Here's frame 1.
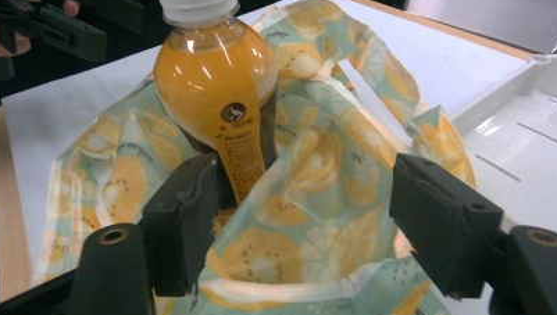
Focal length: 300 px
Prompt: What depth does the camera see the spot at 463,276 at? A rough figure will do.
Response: 71 millimeters

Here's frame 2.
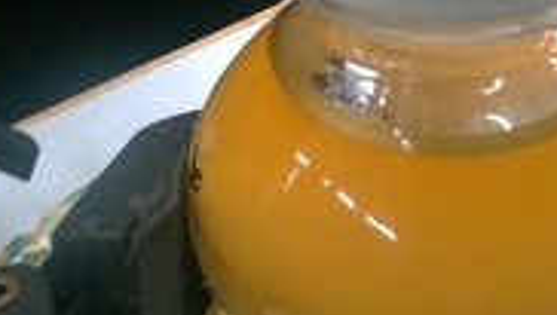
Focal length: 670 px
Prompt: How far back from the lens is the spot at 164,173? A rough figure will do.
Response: 82 millimeters

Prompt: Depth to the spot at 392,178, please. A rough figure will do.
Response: 64 millimeters

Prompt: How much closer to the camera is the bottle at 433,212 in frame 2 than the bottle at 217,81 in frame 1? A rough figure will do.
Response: 65 millimeters

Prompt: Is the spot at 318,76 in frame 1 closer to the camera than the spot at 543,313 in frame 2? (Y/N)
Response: N

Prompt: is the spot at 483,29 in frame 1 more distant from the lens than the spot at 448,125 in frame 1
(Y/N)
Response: Y

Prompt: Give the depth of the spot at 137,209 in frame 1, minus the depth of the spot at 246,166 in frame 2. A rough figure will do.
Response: 72 millimeters

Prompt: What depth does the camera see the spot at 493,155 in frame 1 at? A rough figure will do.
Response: 248 millimeters

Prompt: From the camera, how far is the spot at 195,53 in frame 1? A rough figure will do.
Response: 126 millimeters

